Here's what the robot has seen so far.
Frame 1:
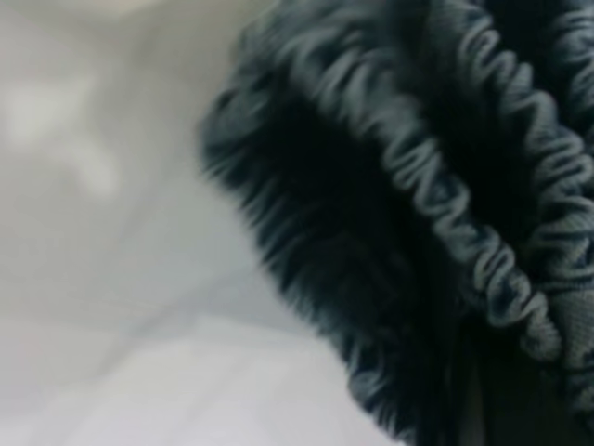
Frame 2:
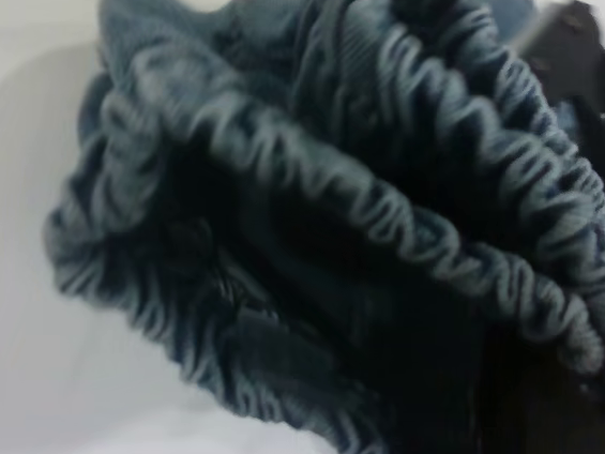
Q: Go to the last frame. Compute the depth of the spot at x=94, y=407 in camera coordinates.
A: Approx. 31cm.
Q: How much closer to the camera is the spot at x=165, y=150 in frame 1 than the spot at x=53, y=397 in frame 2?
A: 10cm.
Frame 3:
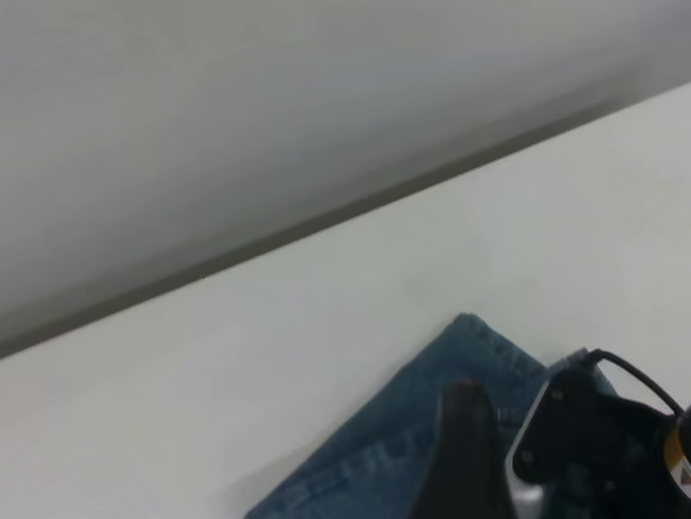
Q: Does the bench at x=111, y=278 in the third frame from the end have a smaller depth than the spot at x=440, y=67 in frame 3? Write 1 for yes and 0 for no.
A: 1
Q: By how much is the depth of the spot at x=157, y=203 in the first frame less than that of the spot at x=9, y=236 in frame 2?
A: 9cm.
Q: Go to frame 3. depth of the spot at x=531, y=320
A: Approx. 61cm.
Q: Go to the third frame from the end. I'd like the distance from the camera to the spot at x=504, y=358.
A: Approx. 11cm.
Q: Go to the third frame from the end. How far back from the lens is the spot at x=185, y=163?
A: Approx. 21cm.
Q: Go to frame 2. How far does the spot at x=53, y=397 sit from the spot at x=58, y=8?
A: Approx. 18cm.
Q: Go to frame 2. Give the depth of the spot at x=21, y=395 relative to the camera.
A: Approx. 29cm.
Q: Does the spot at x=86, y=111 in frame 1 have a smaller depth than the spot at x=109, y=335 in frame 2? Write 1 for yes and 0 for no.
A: 1
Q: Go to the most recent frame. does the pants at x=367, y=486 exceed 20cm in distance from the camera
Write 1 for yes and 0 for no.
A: 1
